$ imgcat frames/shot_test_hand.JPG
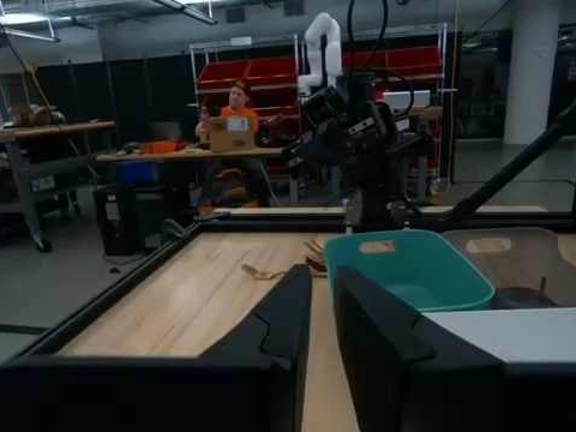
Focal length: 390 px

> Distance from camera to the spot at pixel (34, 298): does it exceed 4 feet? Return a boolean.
True
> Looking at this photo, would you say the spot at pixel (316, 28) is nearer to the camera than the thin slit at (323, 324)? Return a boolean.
False
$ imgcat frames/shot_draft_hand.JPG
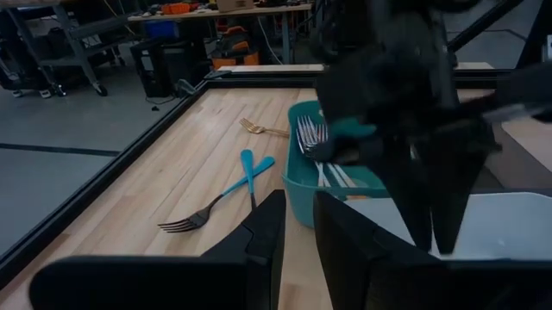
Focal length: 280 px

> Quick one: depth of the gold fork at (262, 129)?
1.8 feet
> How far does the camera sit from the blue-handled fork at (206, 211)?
1.2 feet
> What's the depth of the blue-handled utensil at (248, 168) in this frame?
1.4 feet
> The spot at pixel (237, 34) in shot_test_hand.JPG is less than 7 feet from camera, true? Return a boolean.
False
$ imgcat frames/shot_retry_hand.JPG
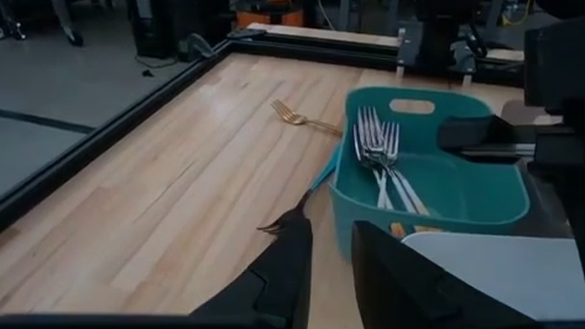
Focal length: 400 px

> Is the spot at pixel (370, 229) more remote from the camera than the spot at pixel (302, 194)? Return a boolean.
False
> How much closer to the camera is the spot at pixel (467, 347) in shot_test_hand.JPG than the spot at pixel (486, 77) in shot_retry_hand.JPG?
1.9 feet
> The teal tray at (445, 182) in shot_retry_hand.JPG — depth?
1.4 feet
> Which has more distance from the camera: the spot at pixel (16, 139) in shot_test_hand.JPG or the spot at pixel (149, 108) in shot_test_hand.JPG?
The spot at pixel (149, 108) in shot_test_hand.JPG
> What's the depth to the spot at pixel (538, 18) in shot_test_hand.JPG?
13.7 feet
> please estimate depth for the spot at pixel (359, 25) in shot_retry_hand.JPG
10.4 feet
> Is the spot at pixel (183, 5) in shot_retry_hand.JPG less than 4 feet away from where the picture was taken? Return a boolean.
False
